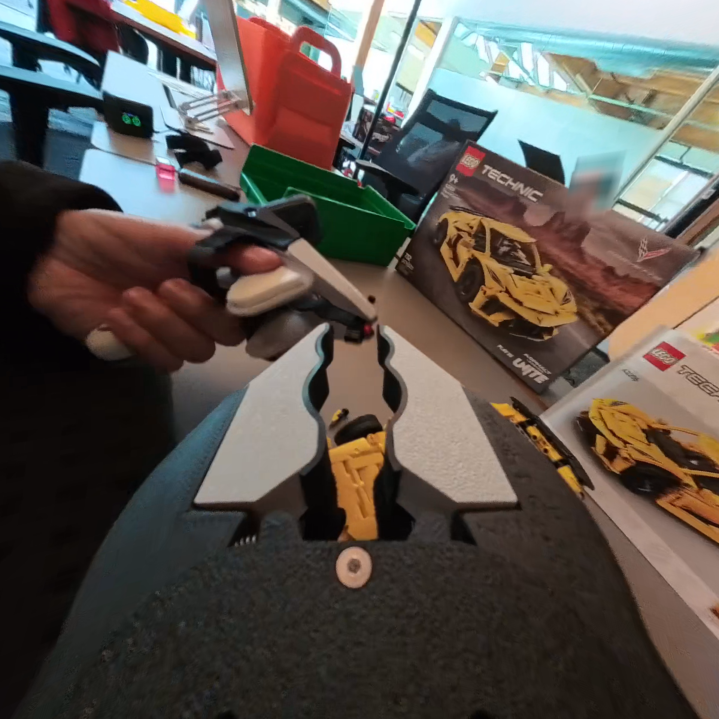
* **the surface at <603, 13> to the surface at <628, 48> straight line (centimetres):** 44.5
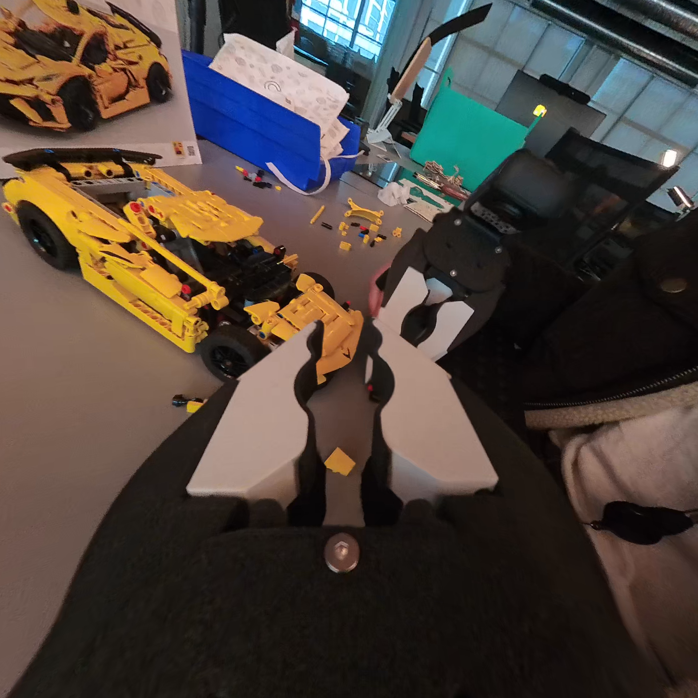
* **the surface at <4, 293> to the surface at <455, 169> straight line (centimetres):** 141.1
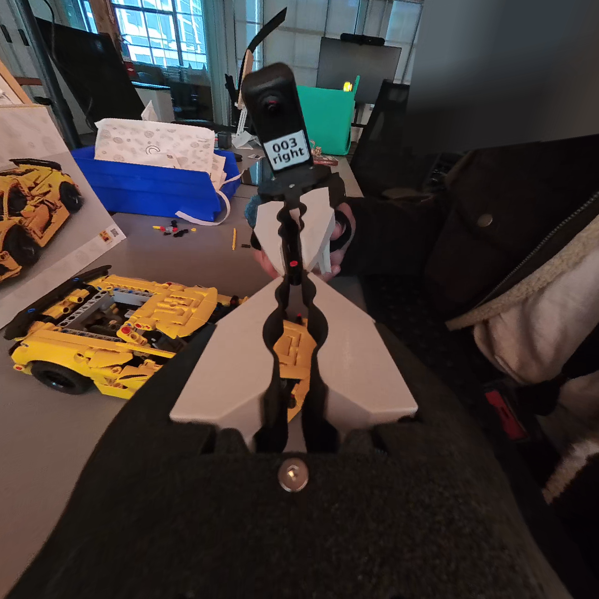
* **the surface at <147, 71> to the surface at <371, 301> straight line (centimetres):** 671.8
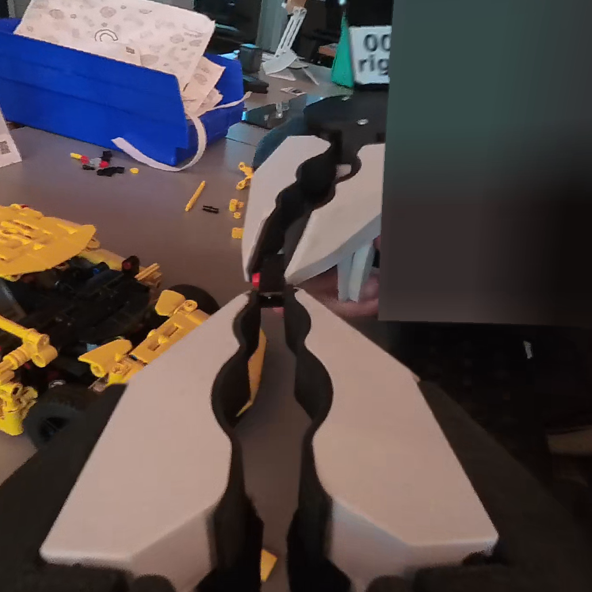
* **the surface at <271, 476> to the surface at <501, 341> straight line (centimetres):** 21.1
